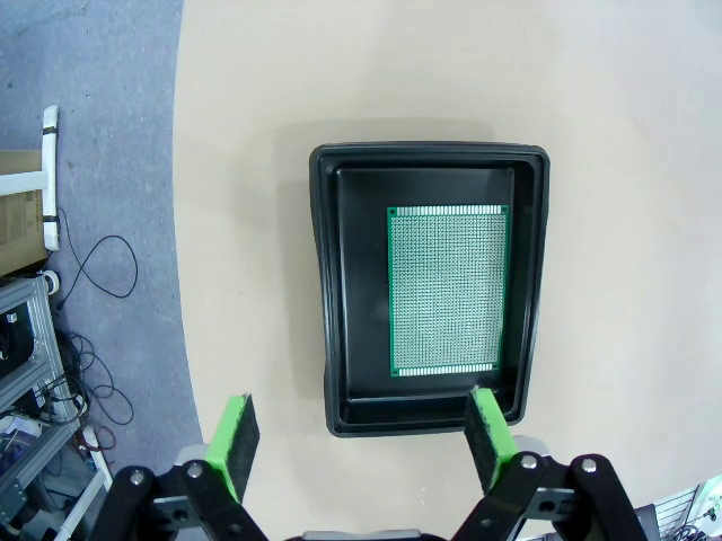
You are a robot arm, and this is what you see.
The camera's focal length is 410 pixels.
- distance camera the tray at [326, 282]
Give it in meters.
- about 0.231m
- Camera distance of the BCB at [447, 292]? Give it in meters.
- about 0.264m
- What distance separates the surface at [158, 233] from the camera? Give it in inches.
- about 43.9in
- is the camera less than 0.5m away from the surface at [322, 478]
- yes
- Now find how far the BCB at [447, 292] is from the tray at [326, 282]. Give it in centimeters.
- about 8.4cm
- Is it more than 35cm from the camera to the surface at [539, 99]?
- no
